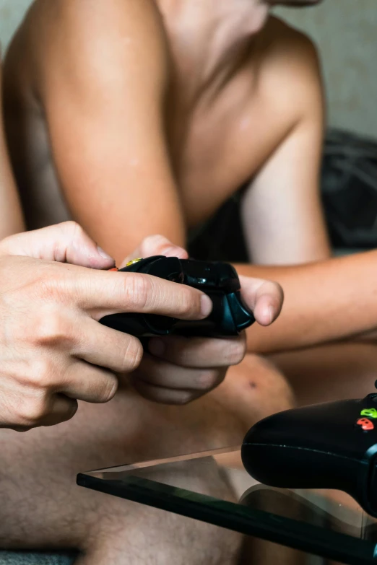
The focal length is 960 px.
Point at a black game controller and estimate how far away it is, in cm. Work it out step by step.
Pixel: (197, 278)
Endpoints: (100, 320), (240, 297)
Size in the image = sqrt((240 - 100)**2 + (320 - 297)**2) = 142 px
Actual size ~ 9.5 cm
Depth = focal length * actual size / size in the image = 960 * 9.5 / 142 = 64.2 cm
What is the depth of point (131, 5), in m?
0.92
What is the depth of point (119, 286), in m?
0.59
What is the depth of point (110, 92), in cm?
89.8
